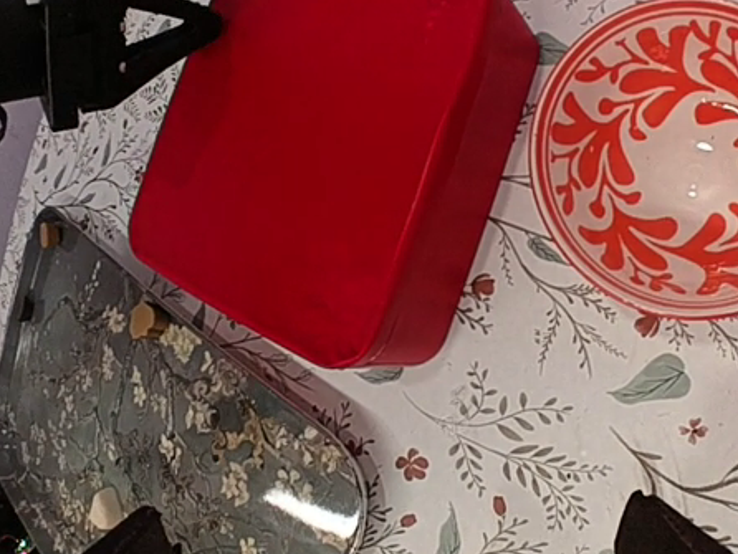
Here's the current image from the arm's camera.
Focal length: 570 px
how far till the fingertips are even with the red box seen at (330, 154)
I need it in centimetres. Round it.

17 centimetres in the pointing direction.

Quick sanity check: is the red-and-white patterned bowl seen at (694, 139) closer than 10 centimetres to the end effector tips? Answer yes or no.

No

Side of the red box with respect to the end effector: left or right?

Looks like left.

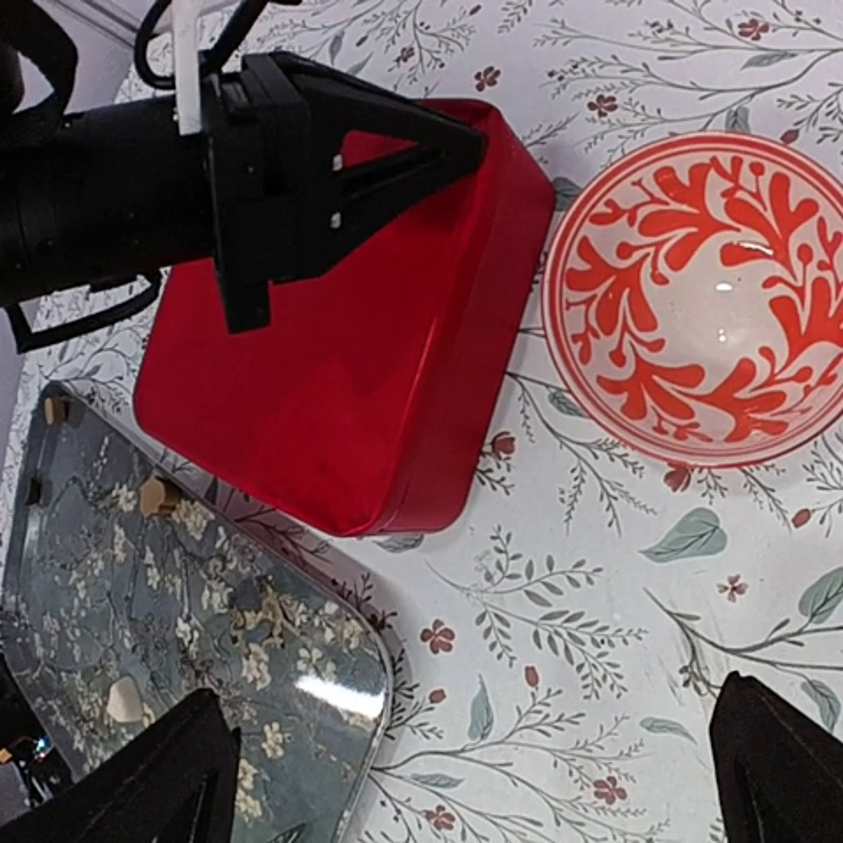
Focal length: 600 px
how far till the fingertips are even with the red box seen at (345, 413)
I need it in centimetres. Round it.

14 centimetres in the pointing direction.

Quick sanity check: is the red-and-white patterned bowl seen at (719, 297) closer than 40 centimetres to the end effector tips? Answer yes or no.

Yes

Side of the red box with respect to the end effector: left or right?

Looks like left.

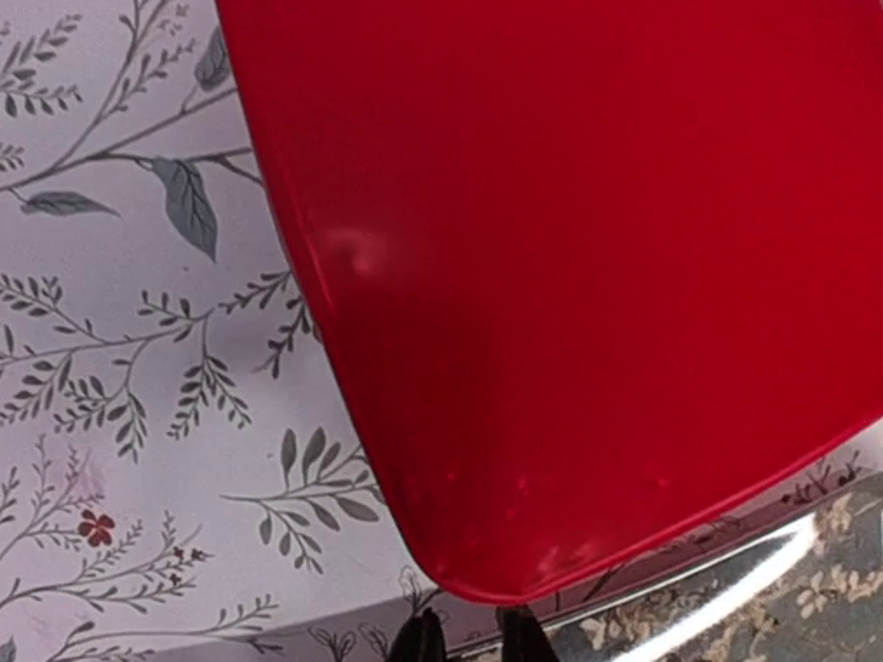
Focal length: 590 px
how far till the fingertips are even with the red lid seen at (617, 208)
I need it in centimetres. Round it.

6 centimetres in the pointing direction.

Side of the red lid with respect to the end effector: left or right?

Looks like right.

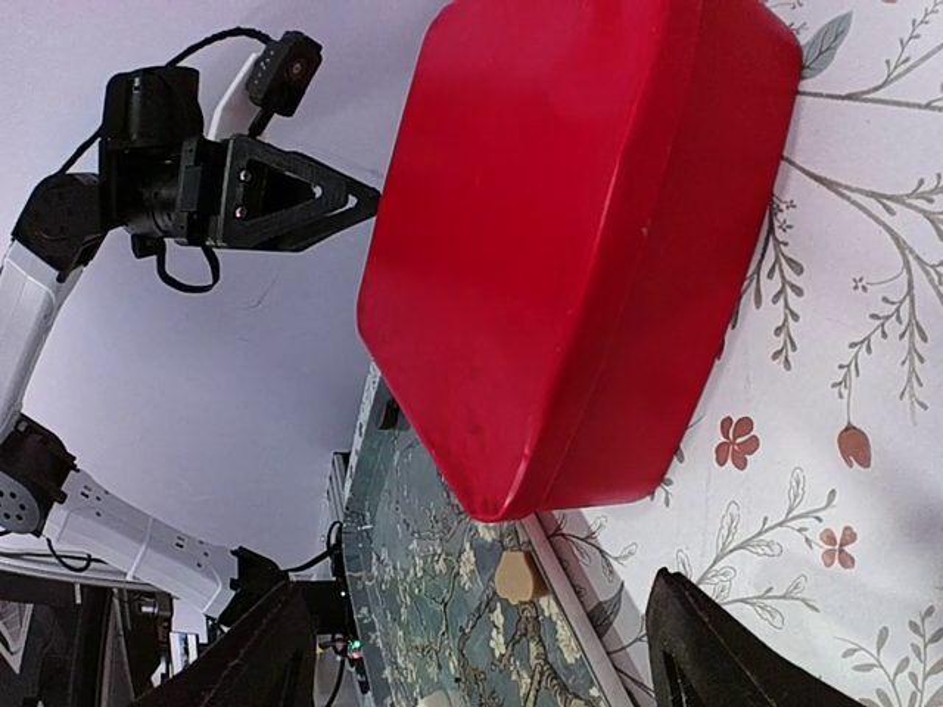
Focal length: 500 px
how far till the fingertips are even with the red box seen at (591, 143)
I need it in centimetres. Round it.

6 centimetres in the pointing direction.

Side of the red box with respect to the end effector: left or right?

Looks like right.

